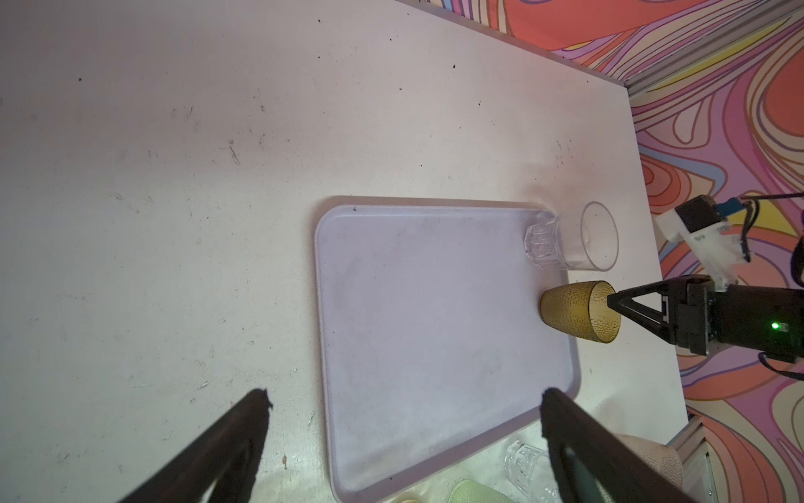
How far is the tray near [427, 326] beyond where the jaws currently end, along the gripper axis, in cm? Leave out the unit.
18.8
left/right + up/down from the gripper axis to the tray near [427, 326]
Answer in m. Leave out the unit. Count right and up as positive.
0.028, -0.133
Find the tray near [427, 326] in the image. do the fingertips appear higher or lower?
lower
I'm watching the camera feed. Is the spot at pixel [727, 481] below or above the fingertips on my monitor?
below
